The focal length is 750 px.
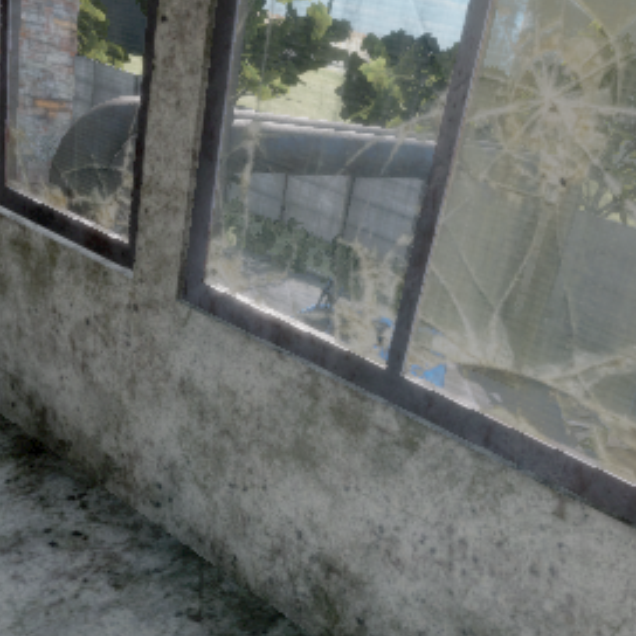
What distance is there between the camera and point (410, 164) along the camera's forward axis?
11.1 meters

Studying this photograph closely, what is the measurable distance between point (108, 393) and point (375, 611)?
3.95ft

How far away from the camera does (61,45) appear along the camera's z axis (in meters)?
9.05

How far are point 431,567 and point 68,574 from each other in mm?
1124

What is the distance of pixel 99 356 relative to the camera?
8.73 feet

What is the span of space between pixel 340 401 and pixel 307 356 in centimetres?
17

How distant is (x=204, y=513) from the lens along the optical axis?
2428 millimetres

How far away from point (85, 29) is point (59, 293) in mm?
37265

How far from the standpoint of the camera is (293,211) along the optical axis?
2854cm

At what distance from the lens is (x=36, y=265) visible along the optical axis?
282 cm

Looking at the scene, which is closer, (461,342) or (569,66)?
(461,342)

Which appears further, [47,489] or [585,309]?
[585,309]

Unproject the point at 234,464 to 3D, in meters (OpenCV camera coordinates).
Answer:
(-0.24, 0.45, 2.30)

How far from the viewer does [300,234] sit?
84.0 ft

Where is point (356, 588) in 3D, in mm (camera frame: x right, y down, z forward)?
(116, 763, 2052)

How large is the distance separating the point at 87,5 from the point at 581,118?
78.3 feet

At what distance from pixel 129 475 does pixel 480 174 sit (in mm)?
11177

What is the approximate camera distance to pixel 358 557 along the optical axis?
2.03 meters

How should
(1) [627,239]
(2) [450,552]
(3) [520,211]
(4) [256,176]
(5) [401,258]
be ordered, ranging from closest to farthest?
1. (2) [450,552]
2. (3) [520,211]
3. (1) [627,239]
4. (5) [401,258]
5. (4) [256,176]

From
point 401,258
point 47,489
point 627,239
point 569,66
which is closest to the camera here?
point 47,489

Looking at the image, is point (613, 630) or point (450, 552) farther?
point (450, 552)

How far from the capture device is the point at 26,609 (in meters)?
2.15

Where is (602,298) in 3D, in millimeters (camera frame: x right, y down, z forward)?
(8441, -547, 21237)
